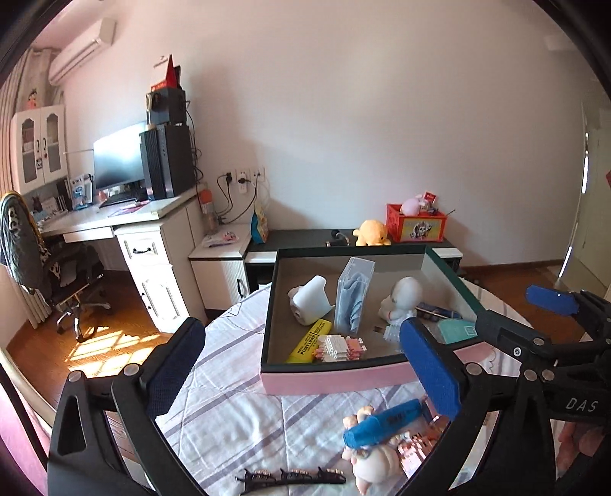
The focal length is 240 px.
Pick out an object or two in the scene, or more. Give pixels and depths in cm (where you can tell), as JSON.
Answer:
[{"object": "yellow highlighter", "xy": [309, 341], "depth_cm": 26.8}, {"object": "black hair clip", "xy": [291, 477]}, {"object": "clear plastic case", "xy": [353, 301]}, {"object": "blue highlighter", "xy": [386, 421], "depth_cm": 15.2}, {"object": "doll", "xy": [372, 463]}]

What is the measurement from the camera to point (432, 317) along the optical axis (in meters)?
0.287

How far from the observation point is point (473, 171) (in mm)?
1209

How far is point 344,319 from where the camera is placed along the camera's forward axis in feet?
0.896

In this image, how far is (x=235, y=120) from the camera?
1132 mm

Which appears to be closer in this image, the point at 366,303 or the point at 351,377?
the point at 351,377

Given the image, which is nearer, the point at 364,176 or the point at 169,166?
the point at 169,166

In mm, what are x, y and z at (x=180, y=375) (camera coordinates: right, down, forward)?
(-48, 50, 76)

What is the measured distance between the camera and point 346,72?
100.3 centimetres

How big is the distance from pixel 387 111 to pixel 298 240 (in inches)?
35.62

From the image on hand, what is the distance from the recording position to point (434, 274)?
1.187 feet

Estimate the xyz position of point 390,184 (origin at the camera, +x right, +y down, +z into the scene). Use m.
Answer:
(0.529, -0.396, 1.285)

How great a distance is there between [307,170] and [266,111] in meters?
0.410

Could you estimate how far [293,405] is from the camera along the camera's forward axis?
204mm

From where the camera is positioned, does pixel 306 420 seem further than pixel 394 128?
No

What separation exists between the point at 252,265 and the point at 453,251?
1.079 metres

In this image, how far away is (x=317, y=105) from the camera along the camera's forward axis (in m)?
1.099

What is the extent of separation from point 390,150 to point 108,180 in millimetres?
1777
